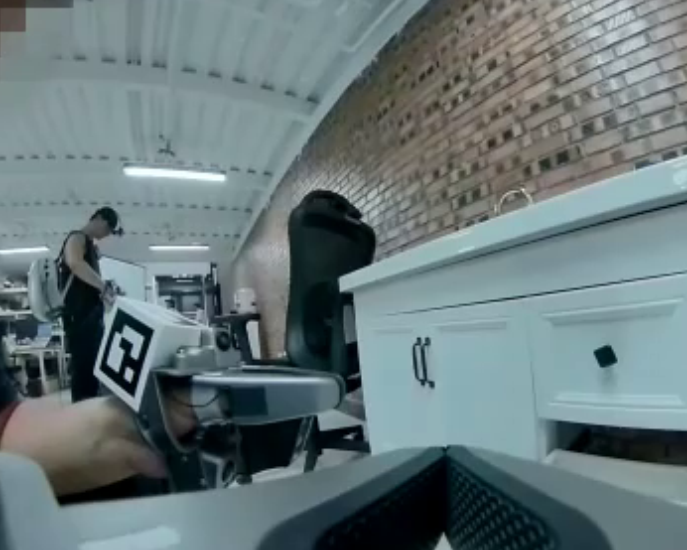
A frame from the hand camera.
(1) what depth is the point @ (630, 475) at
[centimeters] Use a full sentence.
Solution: Looking through the camera, the point @ (630, 475) is about 26.3 cm away.
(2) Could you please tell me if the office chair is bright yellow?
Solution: No, it's black.
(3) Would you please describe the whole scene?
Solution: This is an indoor workspace with a brick wall, a white ceiling and bright strip lights. A white cabinet with dark handles stands on the right, with a black office chair beside it. On the left, a person in a cap and dark clothes stands in the background, and a hand near the camera is by a device with a black-and-white square marker.
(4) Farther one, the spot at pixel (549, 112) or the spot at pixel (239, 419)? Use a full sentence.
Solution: In terms of distance to the camera, between the spot at pixel (549, 112) and the spot at pixel (239, 419) the larger belongs to the spot at pixel (549, 112).
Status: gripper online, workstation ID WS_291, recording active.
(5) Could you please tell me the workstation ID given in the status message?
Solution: The workstation ID is WS_291.
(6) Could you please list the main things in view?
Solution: Person, office chair, white cabinet, brick wall, ceiling lights, black-and-white marker, gripper
